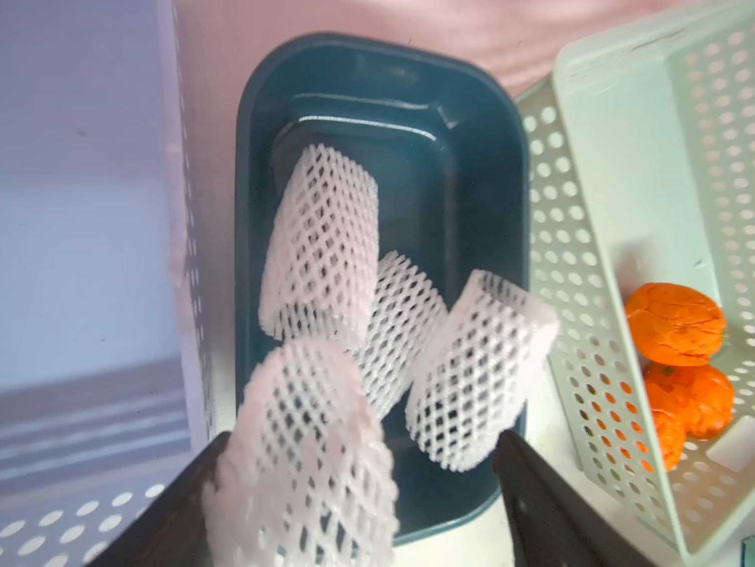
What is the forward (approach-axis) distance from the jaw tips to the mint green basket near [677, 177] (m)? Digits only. 0.276
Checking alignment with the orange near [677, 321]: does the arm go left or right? right
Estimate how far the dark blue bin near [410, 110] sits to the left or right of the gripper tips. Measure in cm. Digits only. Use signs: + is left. -2.9
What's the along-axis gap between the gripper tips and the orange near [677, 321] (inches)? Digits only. 6.1
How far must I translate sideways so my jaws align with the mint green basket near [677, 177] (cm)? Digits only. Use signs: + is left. -31.4
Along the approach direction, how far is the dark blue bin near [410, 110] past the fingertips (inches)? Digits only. 7.1
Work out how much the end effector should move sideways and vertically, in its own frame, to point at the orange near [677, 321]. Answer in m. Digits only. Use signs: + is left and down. -0.247, 0.073
